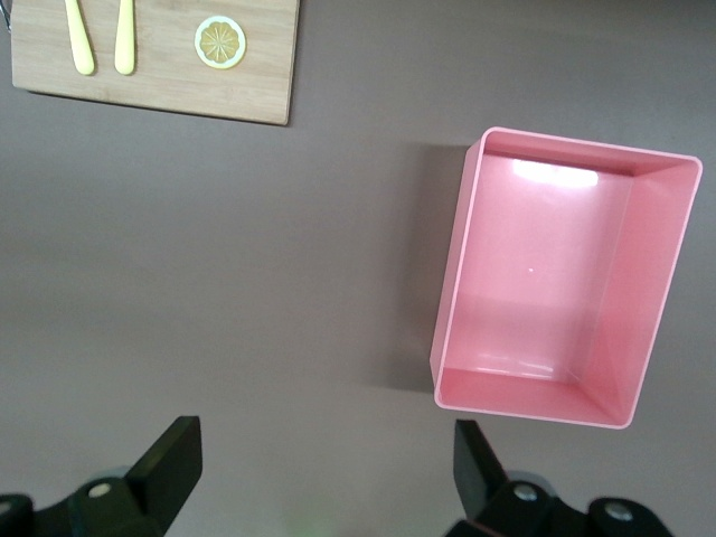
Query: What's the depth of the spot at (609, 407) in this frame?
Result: Roughly 544 mm.
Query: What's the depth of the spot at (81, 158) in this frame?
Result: Roughly 551 mm.
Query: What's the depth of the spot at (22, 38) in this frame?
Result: Roughly 514 mm.
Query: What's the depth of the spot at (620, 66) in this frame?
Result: Roughly 535 mm.
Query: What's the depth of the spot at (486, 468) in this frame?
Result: Roughly 117 mm.
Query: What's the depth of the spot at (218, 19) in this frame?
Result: Roughly 509 mm.
